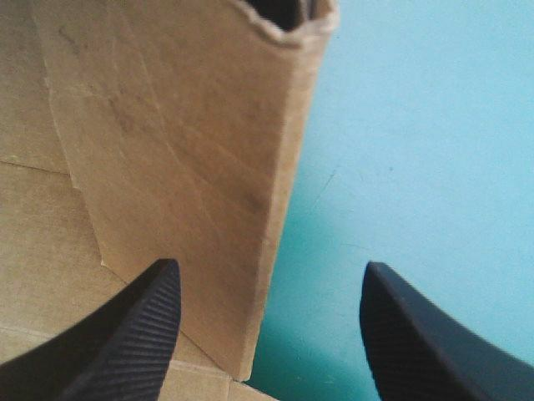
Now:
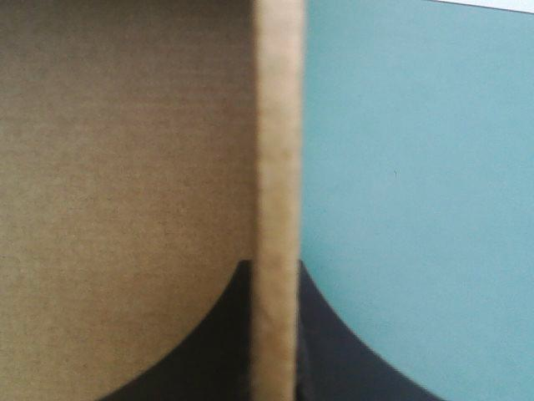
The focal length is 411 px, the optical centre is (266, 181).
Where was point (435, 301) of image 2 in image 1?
[468, 96]
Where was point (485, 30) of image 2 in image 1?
out of view
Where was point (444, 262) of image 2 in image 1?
[490, 41]
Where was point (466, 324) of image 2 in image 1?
[506, 129]
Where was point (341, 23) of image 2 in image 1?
out of view
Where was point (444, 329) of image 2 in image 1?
[474, 135]
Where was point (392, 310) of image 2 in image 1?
[405, 108]
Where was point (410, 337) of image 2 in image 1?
[425, 145]
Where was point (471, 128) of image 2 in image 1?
out of view
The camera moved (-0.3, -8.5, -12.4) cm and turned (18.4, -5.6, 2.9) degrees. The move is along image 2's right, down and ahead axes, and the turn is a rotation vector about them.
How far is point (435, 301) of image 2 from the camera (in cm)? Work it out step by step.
Match in image 1: (468, 96)
Lens distortion: small
With the camera's turn undone = (468, 96) rotated by (-18.4, 5.6, -2.9) degrees = (515, 217)
Shift in y = 217 − 301 = -84 px
Pixels from centre = 217 − 181 = 36 px
Depth = (focal length × move down − pixels from centre × move ahead) / shift = (411 × (-8.5) − 36 × (-12.4)) / (-84) = (-3493.5 − (-446.4)) / (-84) = -3047.1 / (-84) = 36.3 cm
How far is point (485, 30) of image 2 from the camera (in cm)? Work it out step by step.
Match in image 1: out of view, so can't triangulate
Depth ≈ 44.6 cm
